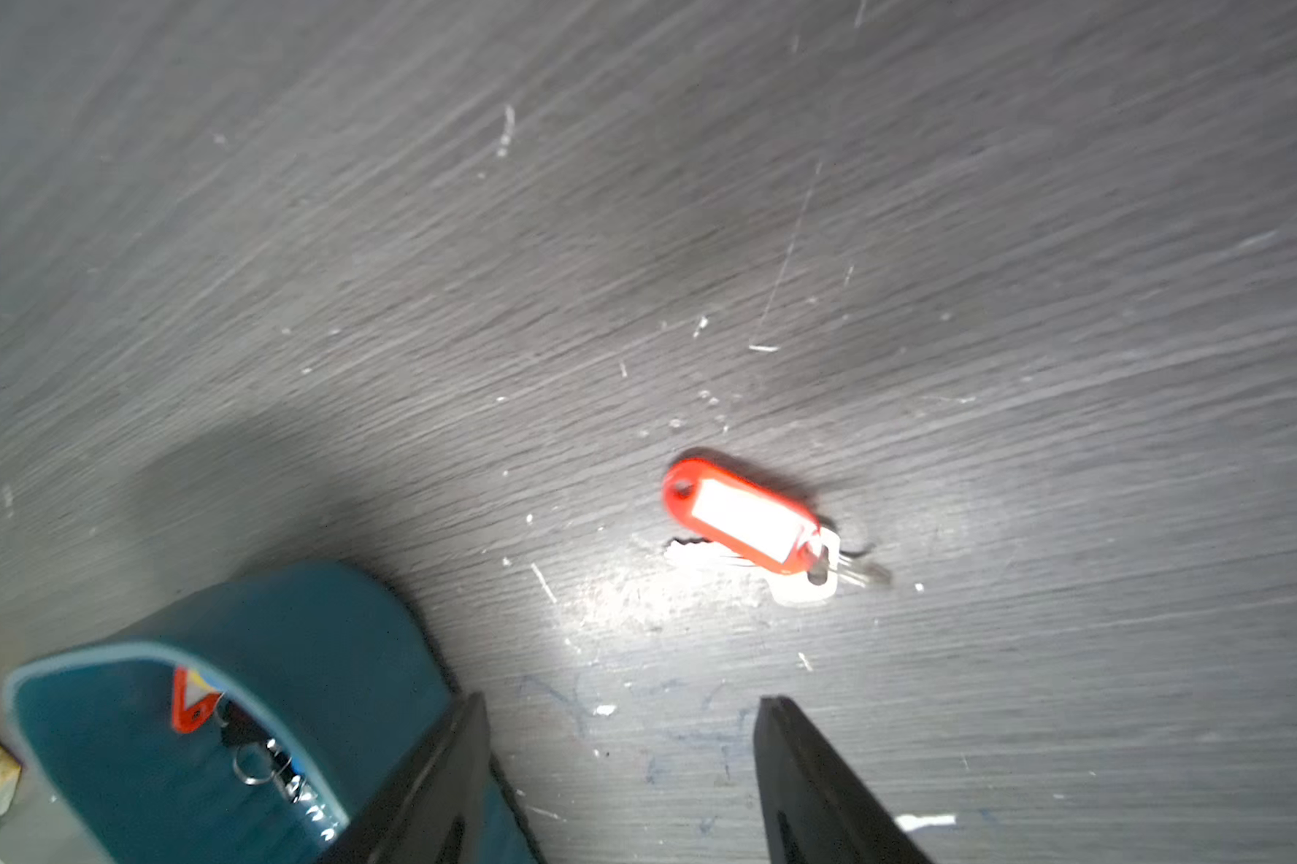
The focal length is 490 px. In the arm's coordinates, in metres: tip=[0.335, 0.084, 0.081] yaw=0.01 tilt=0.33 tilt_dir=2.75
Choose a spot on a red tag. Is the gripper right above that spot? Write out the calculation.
Red tag: pixel (736, 514)
Spot straight below the gripper: (700, 540)
Error right in the image ≈ 0.011 m
Error up in the image ≈ 0.010 m
Image right, in the arm's axes = (cos(yaw), sin(yaw)) = (cos(0.01), sin(0.01)) = (1.000, 0.010)
Image up, in the arm's axes = (-sin(yaw), cos(yaw)) = (-0.010, 1.000)
Move = error right × image right + error up × image up = 0.011 × (1.000, 0.010) + 0.010 × (-0.010, 1.000) = (0.011, 0.010) m
Goal = tip + move = (0.335, 0.084) + (0.011, 0.010) = (0.346, 0.094) m
Length of the move = √(0.011² + 0.010²) = 0.015 m
Lined up (within 0.02 m)? 0.015 < 0.02, so yes
